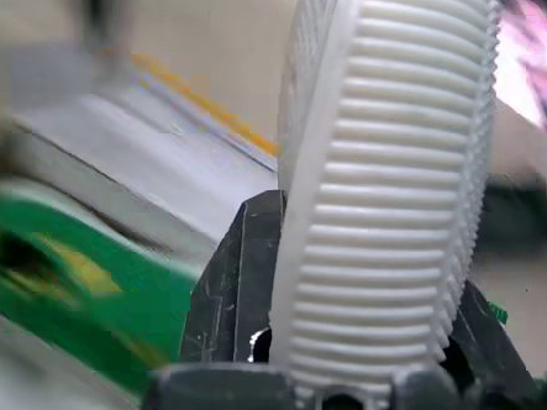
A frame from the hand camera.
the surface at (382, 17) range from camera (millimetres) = 70
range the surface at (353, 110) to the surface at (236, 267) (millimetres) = 30
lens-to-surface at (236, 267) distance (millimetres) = 76
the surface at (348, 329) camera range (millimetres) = 70
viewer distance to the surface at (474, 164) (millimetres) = 77
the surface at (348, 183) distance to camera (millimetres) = 70
